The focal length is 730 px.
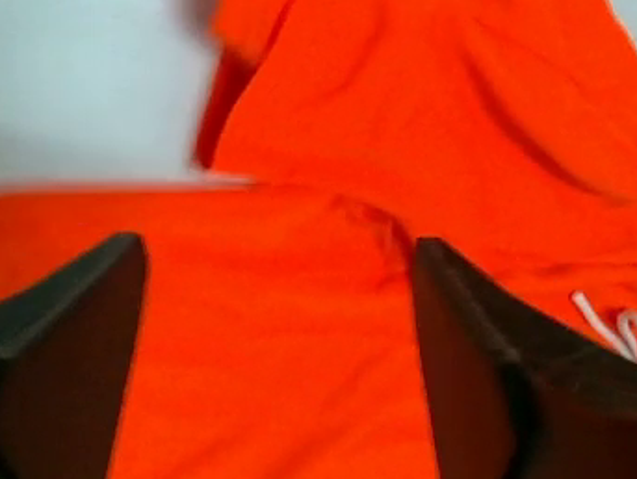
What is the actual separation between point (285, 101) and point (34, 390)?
0.725 ft

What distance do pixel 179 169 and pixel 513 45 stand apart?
18.0cm

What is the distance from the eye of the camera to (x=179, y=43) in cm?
27.6

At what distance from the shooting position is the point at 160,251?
307mm

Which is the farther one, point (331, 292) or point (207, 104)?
point (331, 292)

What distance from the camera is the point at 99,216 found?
285 millimetres

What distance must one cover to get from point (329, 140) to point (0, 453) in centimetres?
25.2

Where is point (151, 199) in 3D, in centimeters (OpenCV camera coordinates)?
(-6.8, -1.7, 29.5)

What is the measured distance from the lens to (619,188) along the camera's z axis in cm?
42.7

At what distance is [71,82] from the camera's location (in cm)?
26.1

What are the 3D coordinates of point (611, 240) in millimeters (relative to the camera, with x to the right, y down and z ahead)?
(181, 0, 455)

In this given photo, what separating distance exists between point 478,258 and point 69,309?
0.327 metres

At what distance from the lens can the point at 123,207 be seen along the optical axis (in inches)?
11.40

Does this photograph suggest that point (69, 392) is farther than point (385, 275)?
No

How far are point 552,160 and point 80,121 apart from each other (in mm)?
251

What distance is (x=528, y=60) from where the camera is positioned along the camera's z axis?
0.366 m

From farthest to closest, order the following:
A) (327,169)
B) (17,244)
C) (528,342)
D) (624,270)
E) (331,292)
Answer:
1. (624,270)
2. (331,292)
3. (327,169)
4. (17,244)
5. (528,342)

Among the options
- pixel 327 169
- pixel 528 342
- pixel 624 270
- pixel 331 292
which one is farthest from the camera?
pixel 624 270

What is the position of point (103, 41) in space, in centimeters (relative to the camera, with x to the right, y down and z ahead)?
(-7.9, -7.3, 26.0)

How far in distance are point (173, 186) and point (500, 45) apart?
176mm

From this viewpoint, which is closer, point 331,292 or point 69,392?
point 69,392

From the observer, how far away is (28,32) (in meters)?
0.246

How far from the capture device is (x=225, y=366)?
0.350m
